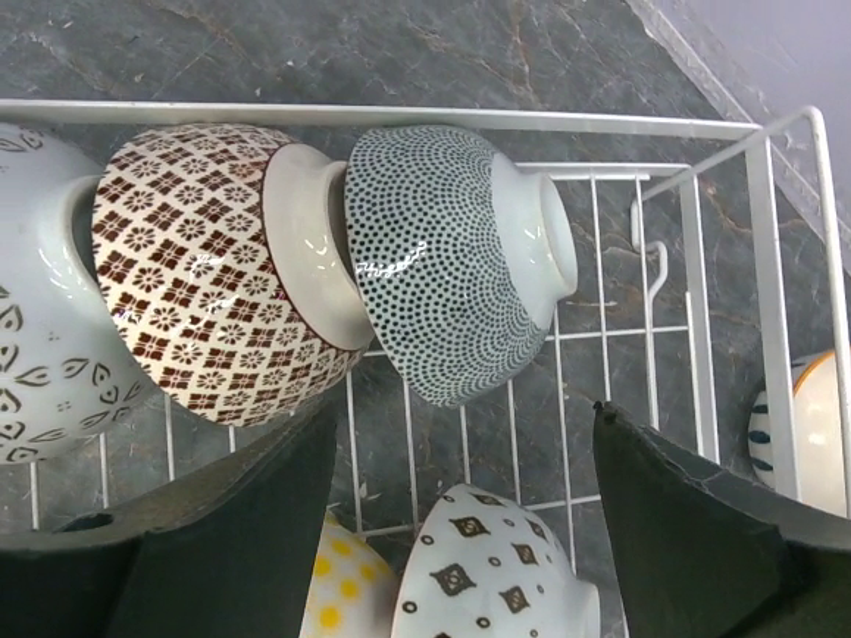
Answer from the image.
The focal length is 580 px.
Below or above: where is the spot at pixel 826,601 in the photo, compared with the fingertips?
The spot at pixel 826,601 appears below the fingertips in the photo.

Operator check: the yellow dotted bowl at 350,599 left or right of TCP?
That's left.

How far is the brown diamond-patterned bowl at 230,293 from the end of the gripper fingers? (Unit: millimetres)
Close to 80 millimetres.

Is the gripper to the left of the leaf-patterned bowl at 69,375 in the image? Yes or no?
no

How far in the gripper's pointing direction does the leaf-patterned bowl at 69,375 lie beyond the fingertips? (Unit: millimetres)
22 millimetres in the pointing direction.

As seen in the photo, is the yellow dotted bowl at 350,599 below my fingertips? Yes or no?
Yes.

